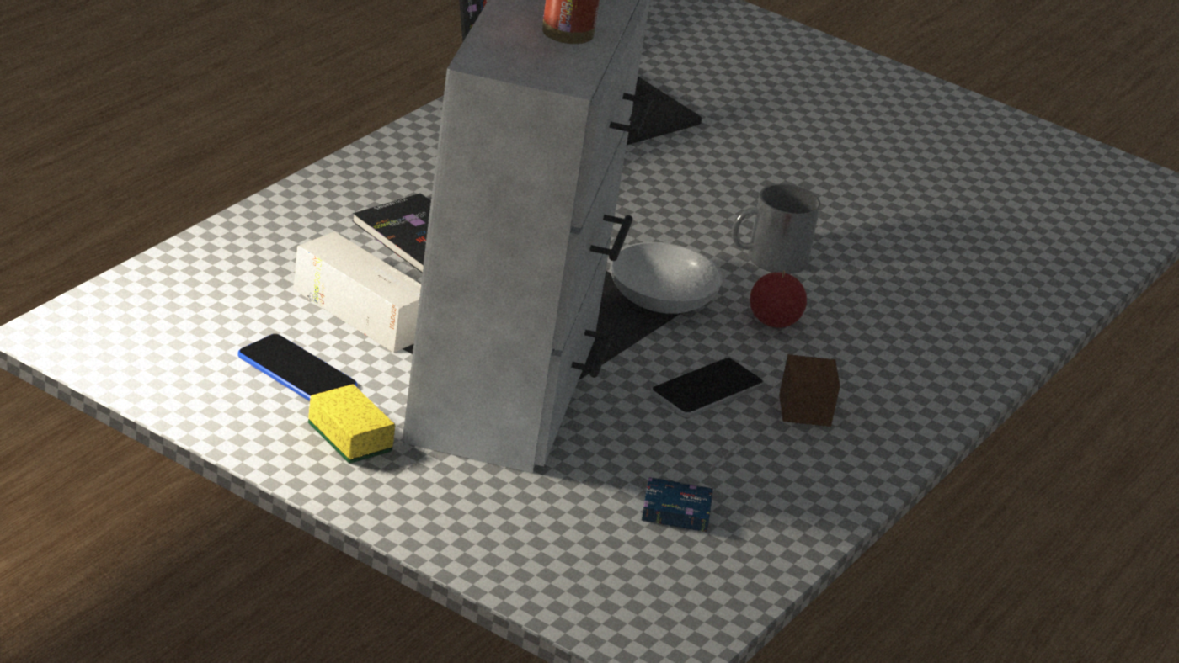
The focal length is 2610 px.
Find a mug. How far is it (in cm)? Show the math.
Location: (781, 228)
Endpoints: (765, 269), (783, 183)
Size in pixels = √((783 - 765)² + (269 - 183)²) = 88 px
Real size ≈ 13.0 cm
Distance from the camera = focal length × real size / size in pixels = 2610 × 13.0 / 88 = 385.6 cm
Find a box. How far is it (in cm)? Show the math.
Location: (359, 289)
Endpoints: (340, 318), (378, 258)
Size in pixels = √((378 - 340)² + (318 - 258)²) = 71 px
Real size ≈ 9.3 cm
Distance from the camera = focal length × real size / size in pixels = 2610 × 9.3 / 71 = 341.9 cm
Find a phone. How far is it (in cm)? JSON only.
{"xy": [293, 366], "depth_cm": 329.9}
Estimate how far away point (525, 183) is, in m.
2.99
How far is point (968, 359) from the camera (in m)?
3.56
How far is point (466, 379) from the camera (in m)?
3.14
